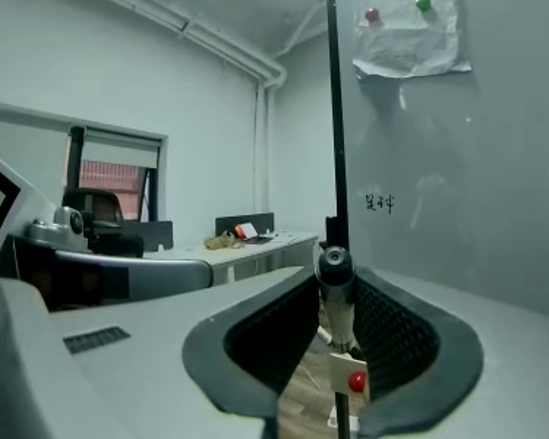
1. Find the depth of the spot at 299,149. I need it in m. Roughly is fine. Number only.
2.5
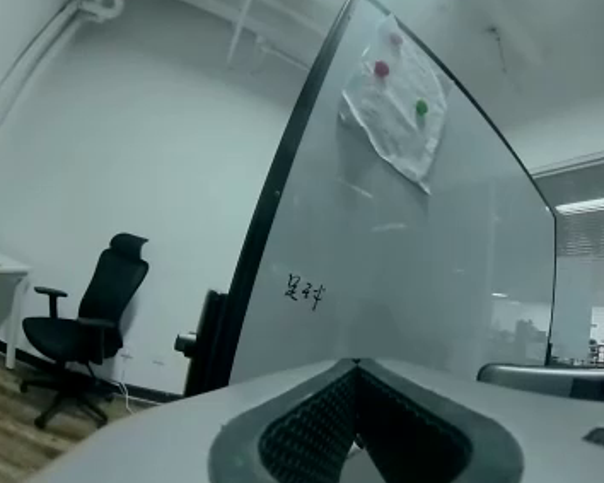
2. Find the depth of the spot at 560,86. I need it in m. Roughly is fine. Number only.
1.4
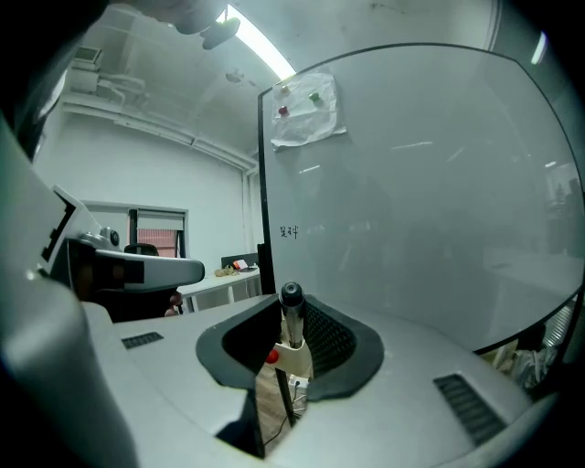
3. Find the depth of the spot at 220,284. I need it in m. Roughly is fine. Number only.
1.5
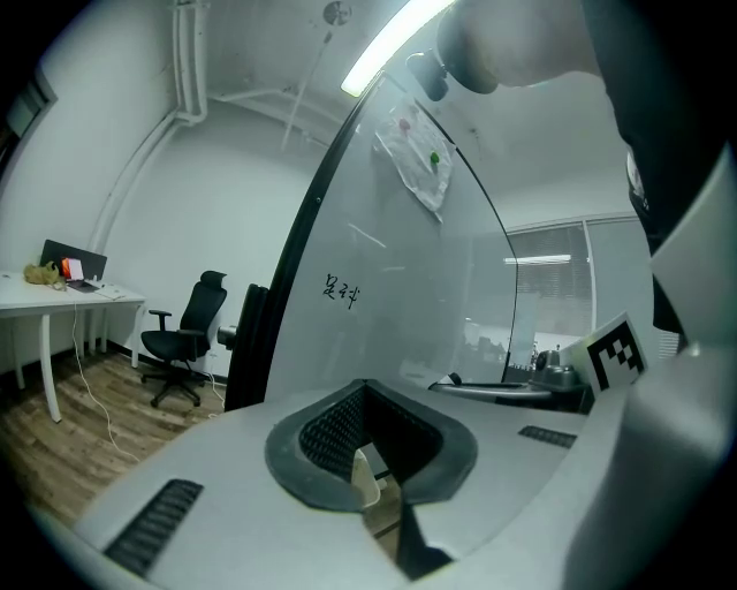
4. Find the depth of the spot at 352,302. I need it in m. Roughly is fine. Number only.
0.2
